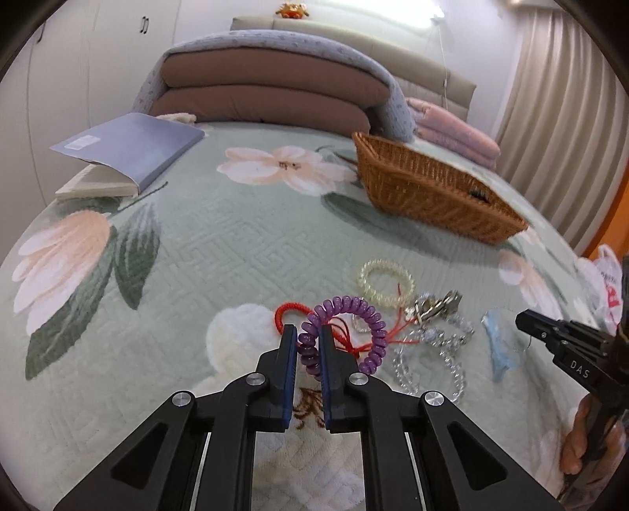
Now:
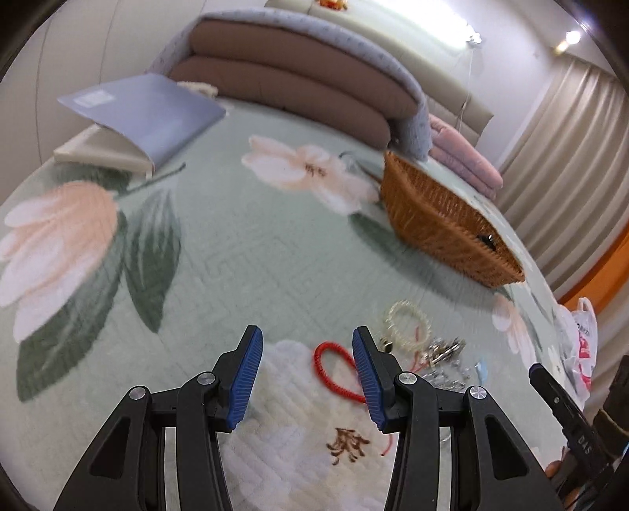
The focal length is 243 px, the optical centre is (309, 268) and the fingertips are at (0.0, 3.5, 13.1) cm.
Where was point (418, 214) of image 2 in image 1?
[386, 177]
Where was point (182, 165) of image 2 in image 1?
[165, 183]
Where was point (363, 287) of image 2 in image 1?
[333, 252]
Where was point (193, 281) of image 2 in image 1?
[168, 267]
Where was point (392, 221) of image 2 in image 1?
[369, 194]
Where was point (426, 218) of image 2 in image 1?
[396, 180]
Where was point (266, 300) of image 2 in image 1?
[231, 274]
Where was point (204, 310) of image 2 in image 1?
[175, 287]
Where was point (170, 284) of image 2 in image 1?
[149, 272]
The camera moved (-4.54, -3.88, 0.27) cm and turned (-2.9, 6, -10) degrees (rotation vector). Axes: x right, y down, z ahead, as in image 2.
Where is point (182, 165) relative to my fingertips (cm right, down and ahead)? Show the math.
Same point in image 1: (165, 183)
Lens distortion: too large to triangulate
Depth ≈ 22.6 cm
Right of the camera ≈ -14.2 cm
Down from the camera ≈ -11.5 cm
Offset = (right, down, depth) - fingertips = (-14.2, -11.5, 22.6) - (0.0, 3.5, 13.1) = (-14.2, -15.0, 9.5) cm
Between the fingers? no
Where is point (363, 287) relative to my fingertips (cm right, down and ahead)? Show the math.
Same point in image 1: (333, 252)
Lens distortion: small
Without the rotation = (333, 252) rotated by (2.9, -6, 10) degrees = (311, 242)
Disparity in x = 311 - 363 = -52 px
Pixels from centre = 311 - 309 = 2 px
Depth = (focal length × move right - pixels from centre × move ahead) / disparity = (243 × (-4.54) - 2 × 0.27) / (-52) = (-1103.22 - 0.54) / (-52) = -1103.76 / (-52) = 21.2 cm
Right of the camera = (x - centre x) × depth / focal length = (363 - 309) × 21.2 / 243 = 4.7 cm
Down from the camera = (y - centre y) × depth / focal length = (287 - 268) × 21.2 / 243 = 1.7 cm
Offset = (right, down, depth) - fingertips = (4.7, 1.7, 21.2) - (0.0, 3.5, 13.1) = (4.7, -1.8, 8.1) cm
Between the fingers? no
